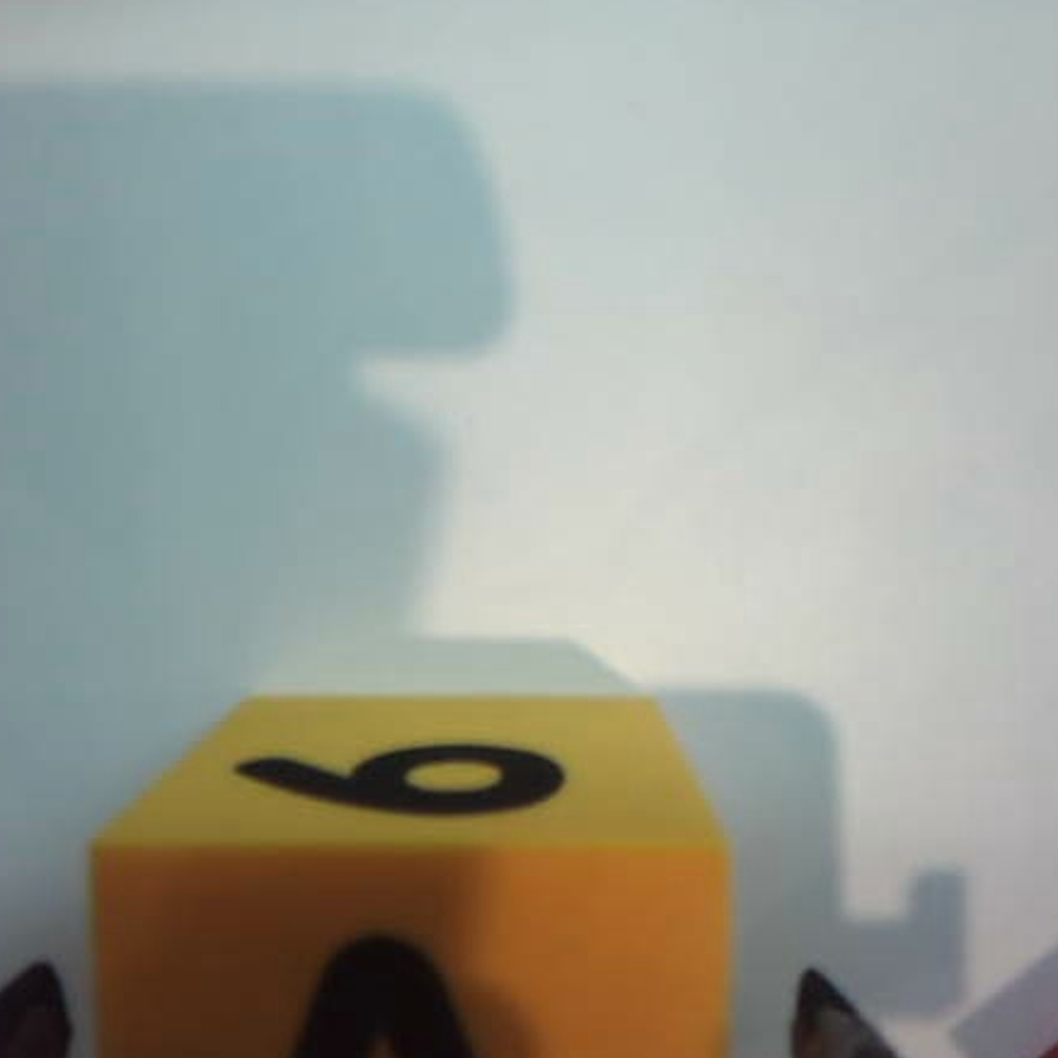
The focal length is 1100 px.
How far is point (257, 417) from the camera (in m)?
0.132
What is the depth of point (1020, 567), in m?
0.135
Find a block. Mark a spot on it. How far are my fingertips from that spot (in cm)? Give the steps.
Where the fingertips would meet: at (424, 1010), depth ≈ 9.5 cm
Block: at (395, 918), depth ≈ 8.2 cm
Forward = object depth - fingertip depth = 8.2 - 9.5 = -1.3 cm
Right of the fingertips ≈ -0.1 cm
Down from the fingertips ≈ -1.2 cm
Straight-line distance = √(forward² + right² + down²) = √((-1.3)² + (-0.1)² + (-1.2)²) = 1.8 cm
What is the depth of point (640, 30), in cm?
12.7
